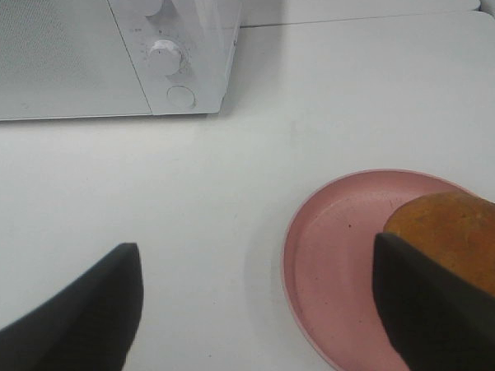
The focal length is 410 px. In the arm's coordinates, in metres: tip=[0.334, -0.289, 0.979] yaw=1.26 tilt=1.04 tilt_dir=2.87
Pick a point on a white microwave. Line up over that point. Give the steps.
White microwave: pixel (69, 50)
Going straight down, the gripper lands: below the picture
Gap right in the picture ≈ -0.213 m
Gap up in the picture ≈ 0.349 m
Picture right, in the arm's axes = (cos(yaw), sin(yaw)) = (cos(1.26), sin(1.26)) = (0.306, 0.952)
Picture up, in the arm's axes = (-sin(yaw), cos(yaw)) = (-0.952, 0.306)
Move = gap right · picture right + gap up · picture up = -0.213 · (0.306, 0.952) + 0.349 · (-0.952, 0.306) = (-0.397, -0.096) m
Target = tip + move = (0.334, -0.289) + (-0.397, -0.096) = (-0.063, -0.385) m
Distance to move = √((-0.397)² + (-0.096)²) = 0.408 m
Lined up before moving (within 0.02 m)? 0.408 ≥ 0.02, so no
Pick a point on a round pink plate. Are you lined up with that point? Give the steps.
Round pink plate: pixel (333, 247)
Going straight down, the gripper lands: below the picture
Gap right in the picture ≈ 0.070 m
Gap up in the picture ≈ 0.129 m
Picture right, in the arm's axes = (cos(yaw), sin(yaw)) = (cos(1.26), sin(1.26)) = (0.306, 0.952)
Picture up, in the arm's axes = (-sin(yaw), cos(yaw)) = (-0.952, 0.306)
Move = gap right · picture right + gap up · picture up = 0.070 · (0.306, 0.952) + 0.129 · (-0.952, 0.306) = (-0.101, 0.106) m
Target = tip + move = (0.334, -0.289) + (-0.101, 0.106) = (0.233, -0.183) m
Distance to move = √((-0.101)² + 0.106²) = 0.146 m
Lined up (within 0.02 m)? 0.146 ≥ 0.02, so no
